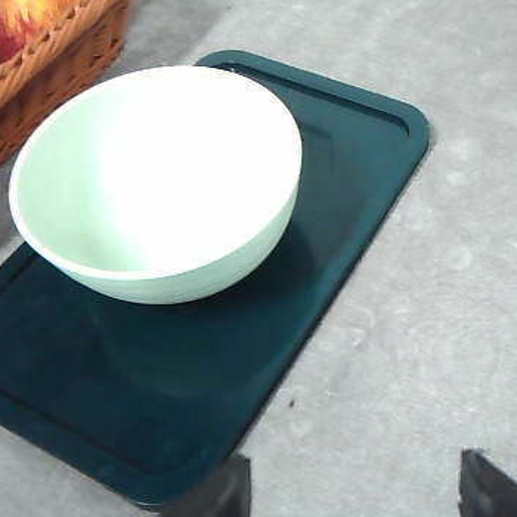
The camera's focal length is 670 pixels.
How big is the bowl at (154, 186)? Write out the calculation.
Real size ≈ 12.8 cm
Opposite edges: (11, 185), (296, 185)
Apparent size = 296 − 11 = 285 px
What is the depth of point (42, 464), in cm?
29.9
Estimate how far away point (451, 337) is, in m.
0.326
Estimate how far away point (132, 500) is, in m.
0.281
